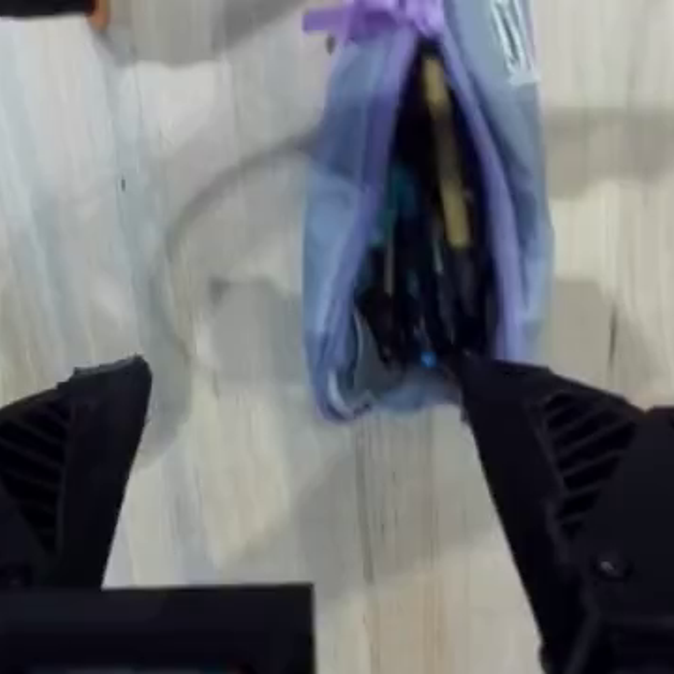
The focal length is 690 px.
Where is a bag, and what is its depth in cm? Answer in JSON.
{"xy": [392, 319], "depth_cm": 32.7}
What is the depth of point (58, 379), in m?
0.40
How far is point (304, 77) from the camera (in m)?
0.33
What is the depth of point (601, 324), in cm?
34.5
